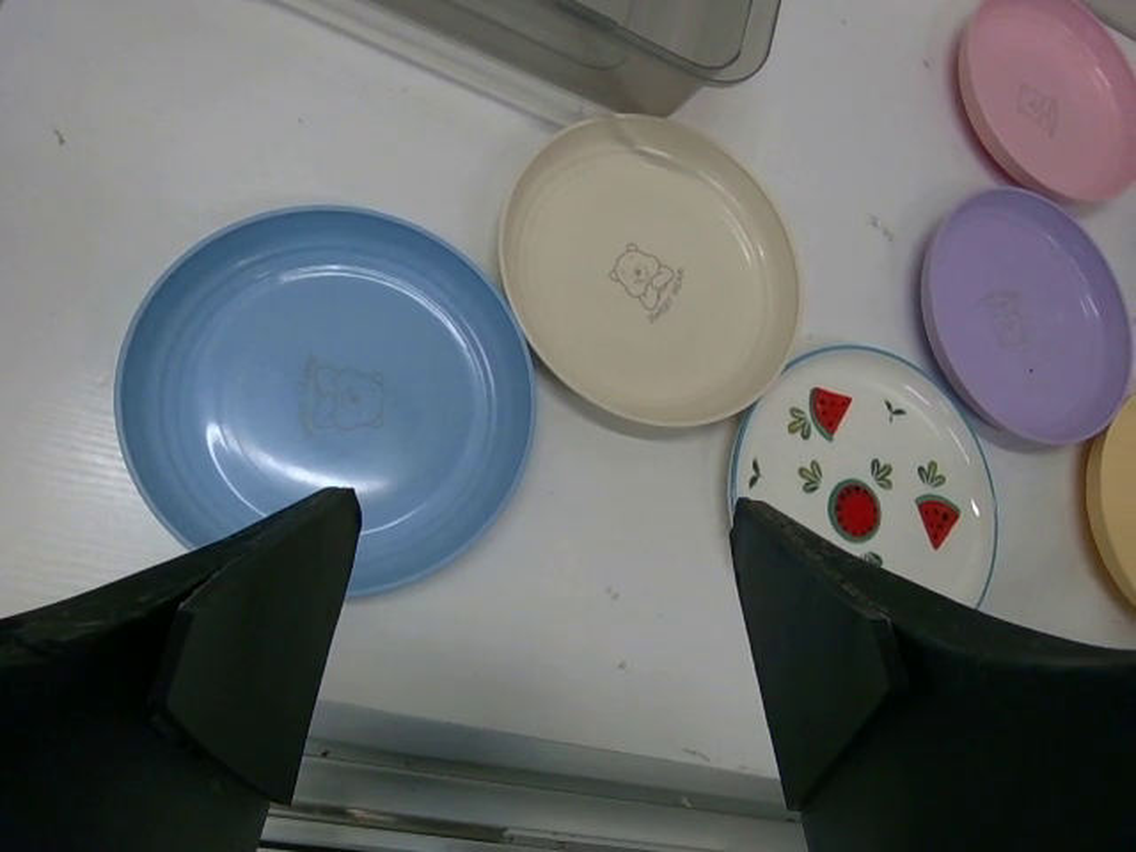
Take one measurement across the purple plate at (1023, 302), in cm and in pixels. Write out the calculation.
Physical size ≈ 19.6 cm
Opposite edges: (962, 207), (1092, 435)
Size in the image = √((1092 − 962)² + (435 − 207)²) = 262 px
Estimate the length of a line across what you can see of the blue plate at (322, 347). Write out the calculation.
Physical size ≈ 20.0 cm
Opposite edges: (129, 334), (527, 452)
Size in the image = √((527 − 129)² + (452 − 334)²) = 415 px
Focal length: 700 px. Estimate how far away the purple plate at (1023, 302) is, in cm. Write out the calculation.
Depth = focal length × physical size / size in the image = 700 × 19.6 / 262 = 52.4 cm
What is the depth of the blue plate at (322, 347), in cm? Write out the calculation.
Depth = focal length × physical size / size in the image = 700 × 20.0 / 415 = 33.7 cm
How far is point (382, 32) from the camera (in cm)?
41.4
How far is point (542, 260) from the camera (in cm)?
41.9
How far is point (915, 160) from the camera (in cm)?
53.2
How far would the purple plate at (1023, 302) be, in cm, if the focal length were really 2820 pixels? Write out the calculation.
Depth = focal length × physical size / size in the image = 2820 × 19.6 / 262 = 211.0 cm
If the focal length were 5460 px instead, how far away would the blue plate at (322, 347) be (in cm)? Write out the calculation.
Depth = focal length × physical size / size in the image = 5460 × 20.0 / 415 = 263.1 cm
